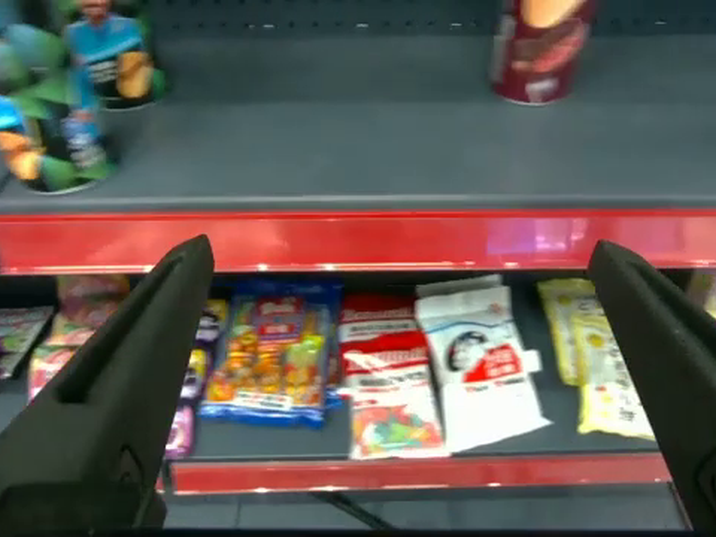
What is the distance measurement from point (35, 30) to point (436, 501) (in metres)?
0.98

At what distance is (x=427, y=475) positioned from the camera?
634mm

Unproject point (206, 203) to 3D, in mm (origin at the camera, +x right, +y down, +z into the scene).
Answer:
(-101, -43, 331)

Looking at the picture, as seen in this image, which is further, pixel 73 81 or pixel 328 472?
pixel 328 472

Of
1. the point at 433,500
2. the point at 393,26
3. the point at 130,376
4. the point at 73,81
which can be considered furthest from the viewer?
the point at 433,500

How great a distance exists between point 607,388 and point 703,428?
66.0 cm

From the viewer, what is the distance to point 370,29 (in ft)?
1.74

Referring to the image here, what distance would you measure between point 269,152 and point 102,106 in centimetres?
16.8

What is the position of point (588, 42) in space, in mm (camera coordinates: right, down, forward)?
(244, -239, 515)

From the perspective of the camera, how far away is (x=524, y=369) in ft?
2.21

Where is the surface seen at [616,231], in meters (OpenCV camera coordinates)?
(0.173, -0.024, 0.323)

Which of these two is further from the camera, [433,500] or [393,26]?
[433,500]

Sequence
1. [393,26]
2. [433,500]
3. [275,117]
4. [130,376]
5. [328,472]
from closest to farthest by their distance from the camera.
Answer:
[130,376]
[275,117]
[393,26]
[328,472]
[433,500]

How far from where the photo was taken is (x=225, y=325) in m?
0.73

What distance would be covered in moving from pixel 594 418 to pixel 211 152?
0.58 metres

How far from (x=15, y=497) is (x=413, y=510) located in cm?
101.8

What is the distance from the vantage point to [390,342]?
69.8cm

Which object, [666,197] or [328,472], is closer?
[666,197]

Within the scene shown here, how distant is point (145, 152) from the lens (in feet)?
1.23

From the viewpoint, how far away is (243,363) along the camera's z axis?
2.243 feet

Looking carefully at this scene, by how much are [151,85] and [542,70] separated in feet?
1.07

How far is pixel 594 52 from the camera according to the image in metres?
0.50

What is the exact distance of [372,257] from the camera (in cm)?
33.0
